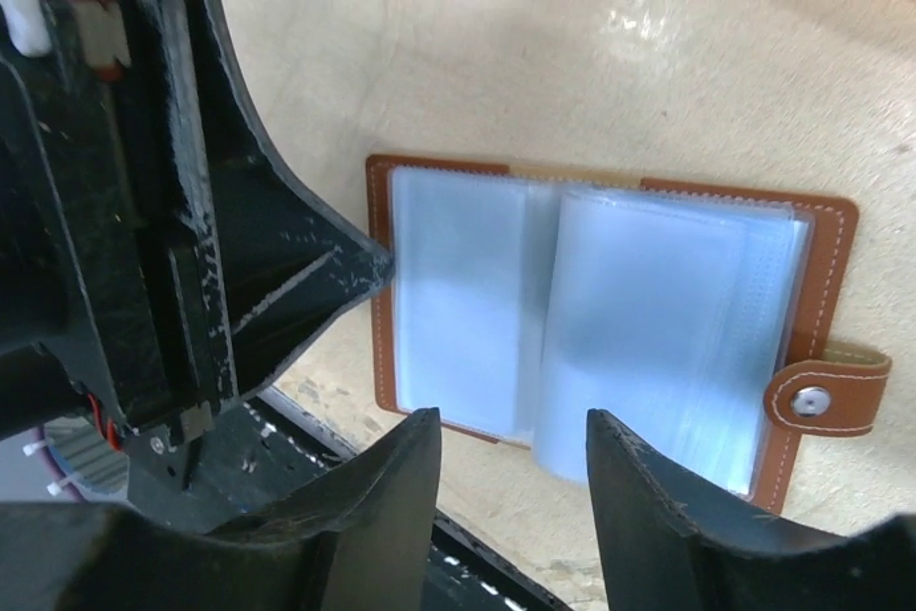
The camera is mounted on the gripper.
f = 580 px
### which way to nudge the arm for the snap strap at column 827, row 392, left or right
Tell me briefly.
In this image, the snap strap at column 827, row 392 sits on the gripper's right.

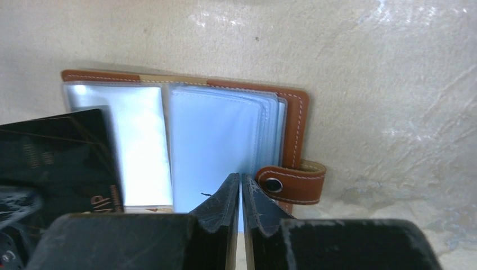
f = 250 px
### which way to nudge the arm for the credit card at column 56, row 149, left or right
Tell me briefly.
In this image, the credit card at column 56, row 149 sits on the gripper's left.

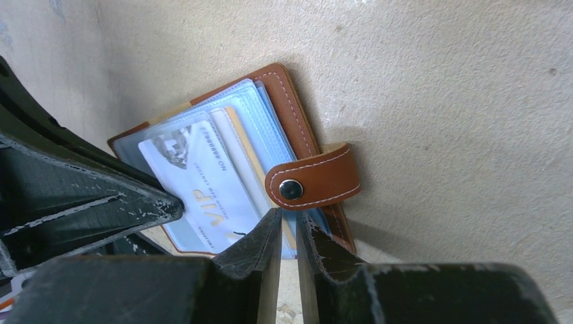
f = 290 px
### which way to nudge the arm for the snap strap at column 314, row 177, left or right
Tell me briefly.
In this image, the snap strap at column 314, row 177 sits on the gripper's right.

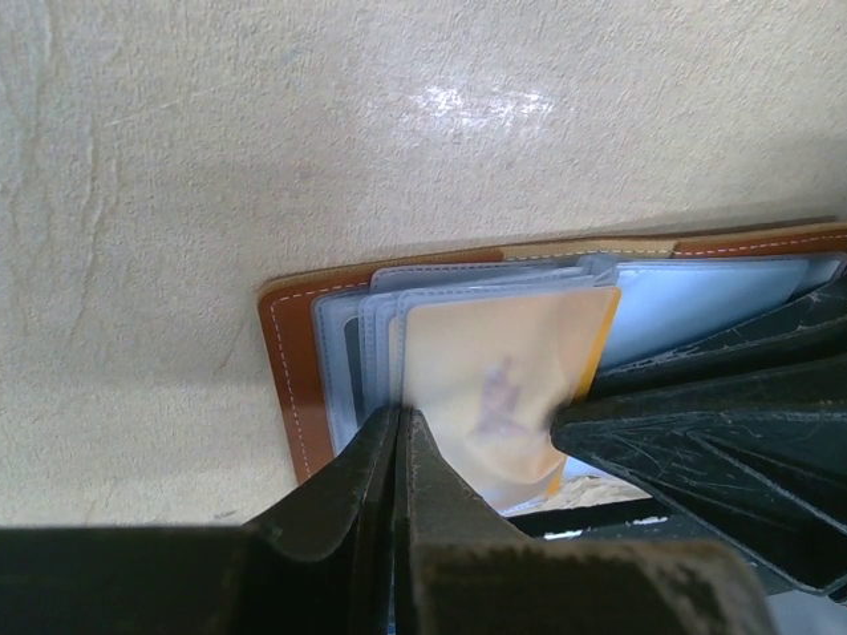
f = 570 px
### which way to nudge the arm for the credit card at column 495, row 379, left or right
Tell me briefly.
In this image, the credit card at column 495, row 379 sits on the gripper's right.

